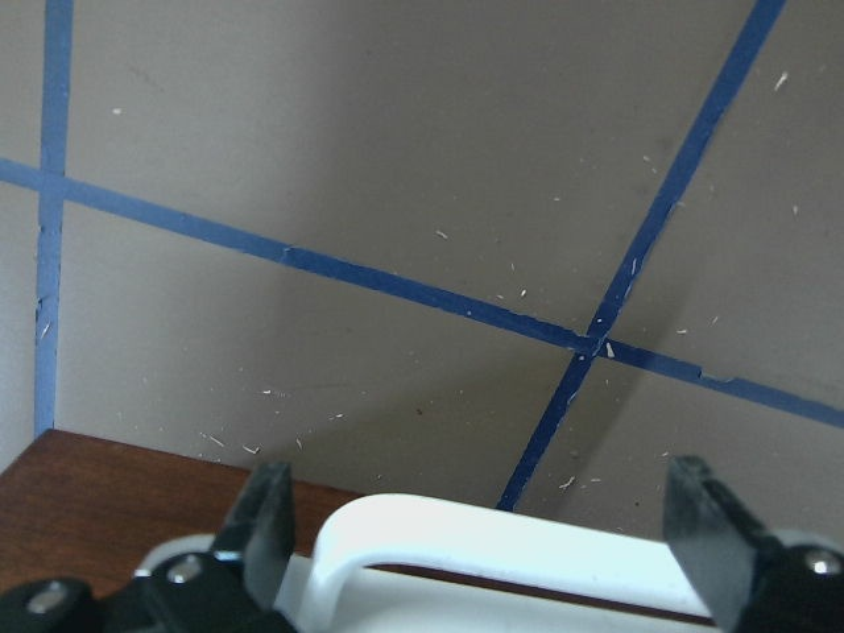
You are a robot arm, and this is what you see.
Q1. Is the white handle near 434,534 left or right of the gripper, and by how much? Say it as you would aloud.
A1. Left by one centimetre

